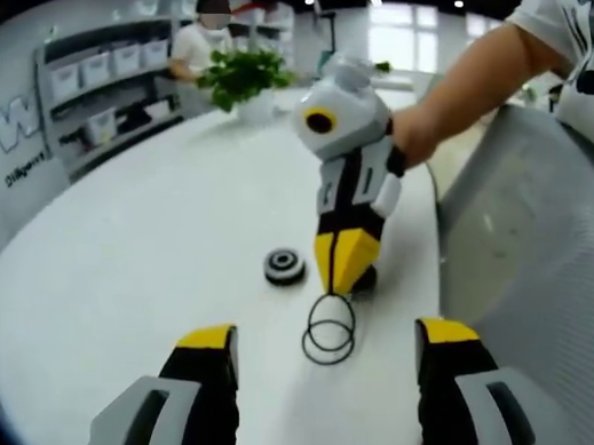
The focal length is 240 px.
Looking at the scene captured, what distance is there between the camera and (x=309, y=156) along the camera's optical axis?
52.0 cm

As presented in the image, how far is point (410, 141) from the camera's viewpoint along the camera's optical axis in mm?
211

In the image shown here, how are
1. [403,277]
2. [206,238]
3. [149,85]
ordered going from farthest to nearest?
[149,85] > [206,238] > [403,277]

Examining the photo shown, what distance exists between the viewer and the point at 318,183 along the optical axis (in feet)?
1.34

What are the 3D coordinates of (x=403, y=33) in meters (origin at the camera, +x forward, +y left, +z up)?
(3.302, -1.948, 3.656)

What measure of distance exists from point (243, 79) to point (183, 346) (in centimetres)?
83.4

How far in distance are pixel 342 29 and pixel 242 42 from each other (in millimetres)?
2457

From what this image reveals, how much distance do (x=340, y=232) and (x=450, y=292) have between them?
16.5cm

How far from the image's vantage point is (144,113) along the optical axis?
192.8cm

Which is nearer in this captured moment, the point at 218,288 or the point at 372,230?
the point at 372,230

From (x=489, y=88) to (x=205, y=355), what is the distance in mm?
343

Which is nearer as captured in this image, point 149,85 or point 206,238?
point 206,238

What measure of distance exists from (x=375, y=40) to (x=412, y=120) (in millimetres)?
5045

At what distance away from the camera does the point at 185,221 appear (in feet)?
1.18

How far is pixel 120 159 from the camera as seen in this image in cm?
79.4

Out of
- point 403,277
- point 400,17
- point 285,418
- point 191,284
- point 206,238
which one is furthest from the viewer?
point 400,17

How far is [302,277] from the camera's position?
247 mm

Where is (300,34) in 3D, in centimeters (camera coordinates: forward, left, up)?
(388.3, 4.0, 380.8)

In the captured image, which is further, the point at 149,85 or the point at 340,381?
the point at 149,85

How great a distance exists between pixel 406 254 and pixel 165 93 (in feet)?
10.14

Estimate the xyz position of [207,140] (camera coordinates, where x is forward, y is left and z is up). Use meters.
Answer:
(0.754, 0.308, 0.274)

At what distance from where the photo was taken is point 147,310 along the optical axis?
0.731ft

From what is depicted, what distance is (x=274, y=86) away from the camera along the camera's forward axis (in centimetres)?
78.3
